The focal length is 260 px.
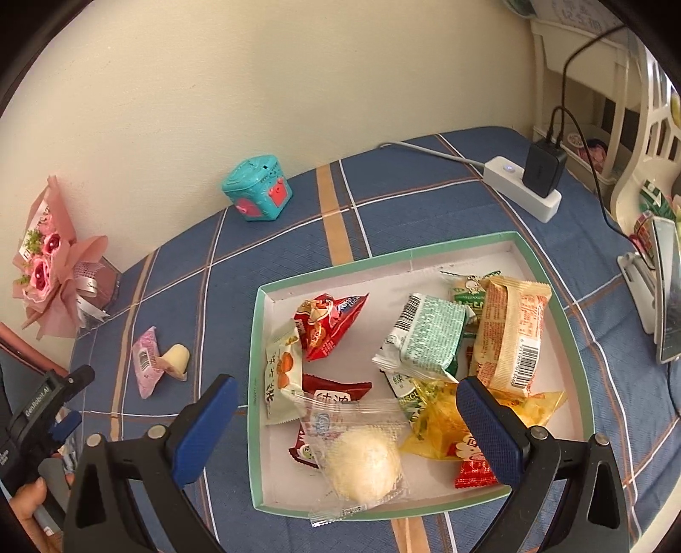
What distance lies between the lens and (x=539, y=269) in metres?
0.205

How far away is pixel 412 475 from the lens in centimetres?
17.5

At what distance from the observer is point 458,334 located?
0.177m

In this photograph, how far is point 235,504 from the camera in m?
0.190

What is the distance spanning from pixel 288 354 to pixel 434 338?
11.8cm

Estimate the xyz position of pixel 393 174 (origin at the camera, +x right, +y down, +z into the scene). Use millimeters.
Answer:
(75, -194, 367)

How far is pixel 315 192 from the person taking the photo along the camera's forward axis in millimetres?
396

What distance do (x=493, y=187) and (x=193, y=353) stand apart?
1.559 feet

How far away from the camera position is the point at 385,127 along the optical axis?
0.397 meters

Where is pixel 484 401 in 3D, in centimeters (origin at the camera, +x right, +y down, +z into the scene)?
(5.0, 3.7, 8.0)

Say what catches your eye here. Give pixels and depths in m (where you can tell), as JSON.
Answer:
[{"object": "stand", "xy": [639, 296]}, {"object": "orange packet", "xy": [511, 332], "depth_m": 0.159}, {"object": "power strip", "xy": [519, 187], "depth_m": 0.262}, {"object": "red packet", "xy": [328, 323], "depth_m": 0.213}, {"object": "yellow packet", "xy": [464, 430]}, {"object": "green-rimmed tray", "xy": [383, 260], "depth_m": 0.262}]

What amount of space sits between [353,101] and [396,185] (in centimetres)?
18.1

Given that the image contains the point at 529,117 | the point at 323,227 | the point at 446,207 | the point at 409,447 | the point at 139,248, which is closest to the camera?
the point at 409,447

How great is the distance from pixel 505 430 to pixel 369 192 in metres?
0.351

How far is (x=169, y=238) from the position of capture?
48.3 cm

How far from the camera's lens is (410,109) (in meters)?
0.372

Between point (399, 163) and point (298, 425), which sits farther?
point (399, 163)

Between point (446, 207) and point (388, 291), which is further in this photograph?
point (446, 207)
